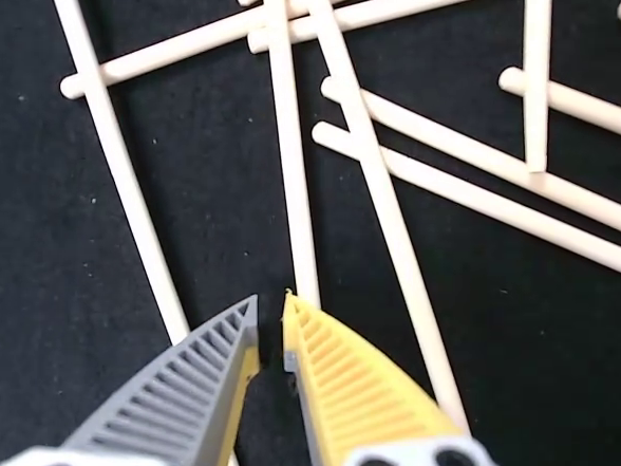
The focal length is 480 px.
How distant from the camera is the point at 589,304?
124 millimetres

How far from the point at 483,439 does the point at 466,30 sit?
10.5 cm

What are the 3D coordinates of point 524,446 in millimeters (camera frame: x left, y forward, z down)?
(-54, 124, 54)

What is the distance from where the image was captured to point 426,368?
126 millimetres

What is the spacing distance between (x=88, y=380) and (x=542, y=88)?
14.2cm

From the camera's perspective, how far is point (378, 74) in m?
0.13

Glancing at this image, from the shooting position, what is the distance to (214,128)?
13.1cm

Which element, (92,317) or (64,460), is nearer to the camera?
(64,460)

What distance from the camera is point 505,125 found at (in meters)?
0.13

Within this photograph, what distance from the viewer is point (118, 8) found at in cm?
13.4

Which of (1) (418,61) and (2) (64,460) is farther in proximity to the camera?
(1) (418,61)

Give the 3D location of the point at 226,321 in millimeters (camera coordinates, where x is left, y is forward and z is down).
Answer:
(19, 110, 21)

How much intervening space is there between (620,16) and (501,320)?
0.08m

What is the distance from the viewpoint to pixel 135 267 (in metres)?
0.13

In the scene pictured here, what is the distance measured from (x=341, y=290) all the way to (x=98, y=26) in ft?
0.33

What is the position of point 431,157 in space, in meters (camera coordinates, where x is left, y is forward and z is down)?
(-0.032, 0.127, -0.020)

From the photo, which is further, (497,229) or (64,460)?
(497,229)

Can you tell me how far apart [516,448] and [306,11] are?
0.12 metres

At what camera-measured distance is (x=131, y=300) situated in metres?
0.13

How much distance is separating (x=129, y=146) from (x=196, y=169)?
0.067ft

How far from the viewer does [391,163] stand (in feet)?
0.41
